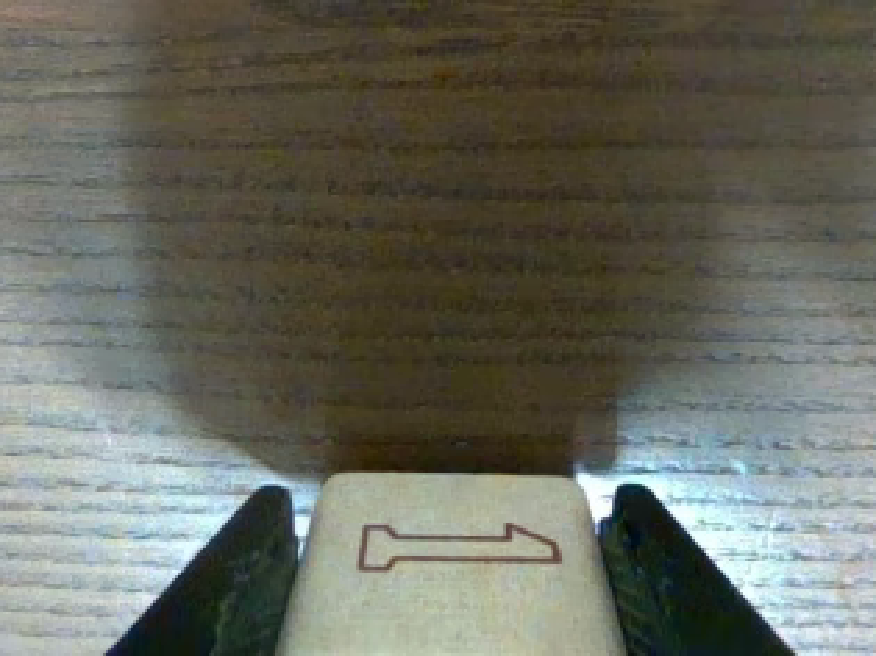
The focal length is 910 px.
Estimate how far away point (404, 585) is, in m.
0.078
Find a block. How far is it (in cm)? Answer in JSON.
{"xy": [449, 626], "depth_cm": 7.4}
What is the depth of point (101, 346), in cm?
10.0
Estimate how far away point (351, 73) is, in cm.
9.2
